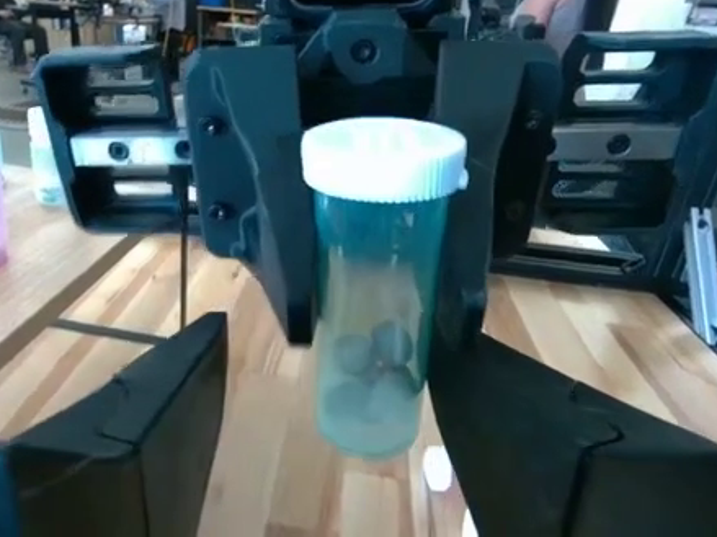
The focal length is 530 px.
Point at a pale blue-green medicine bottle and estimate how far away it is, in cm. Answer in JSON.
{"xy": [384, 162], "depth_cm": 8.0}
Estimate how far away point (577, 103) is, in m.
0.143
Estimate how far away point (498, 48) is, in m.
0.127
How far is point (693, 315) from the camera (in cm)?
55.5
